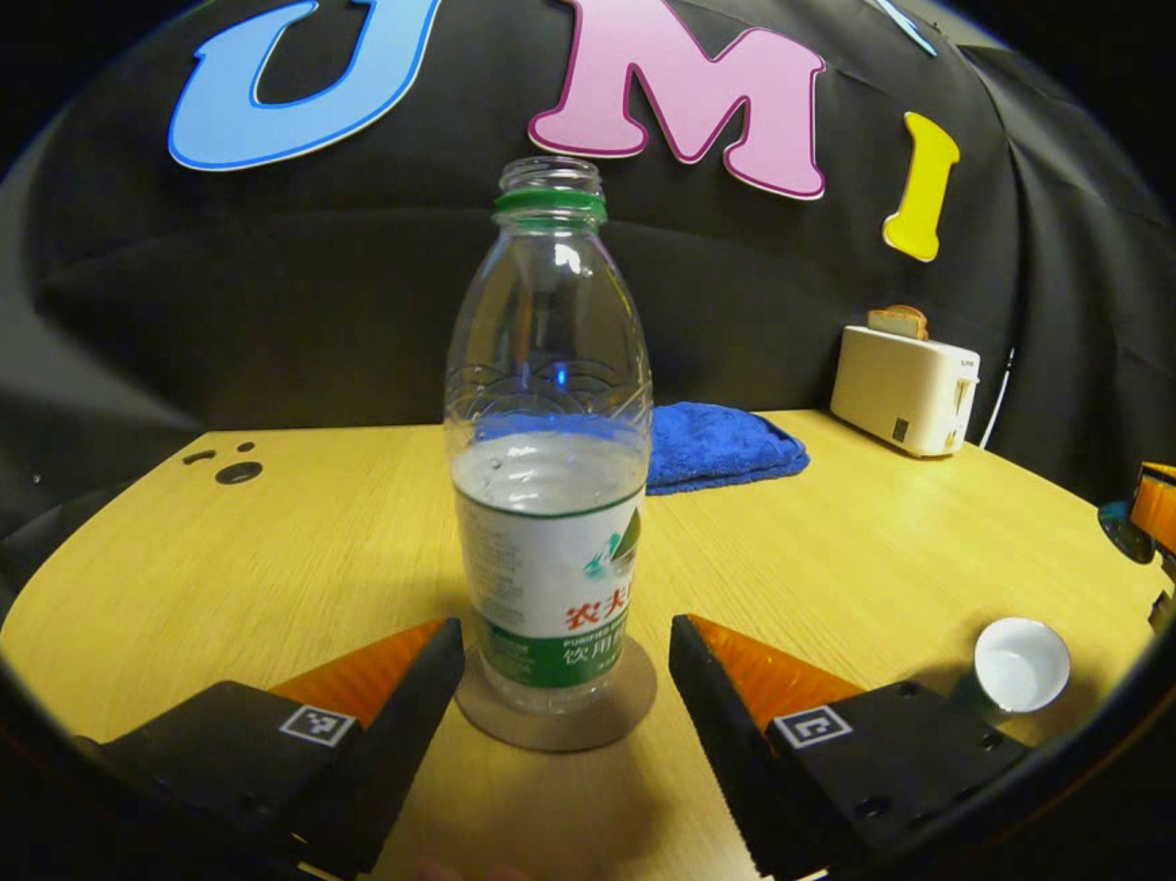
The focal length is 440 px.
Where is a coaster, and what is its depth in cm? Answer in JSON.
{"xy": [556, 728], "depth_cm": 15.2}
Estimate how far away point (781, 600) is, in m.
0.236
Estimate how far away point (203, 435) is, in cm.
41.5
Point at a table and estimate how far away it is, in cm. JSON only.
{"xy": [854, 557], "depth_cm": 27.2}
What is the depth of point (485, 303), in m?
0.106
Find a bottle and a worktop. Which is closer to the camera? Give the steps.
Bottle: pixel (549, 476), depth ≈ 11.0 cm
Worktop: pixel (273, 572), depth ≈ 23.3 cm
Depths: 11.0 < 23.3
Closer: bottle
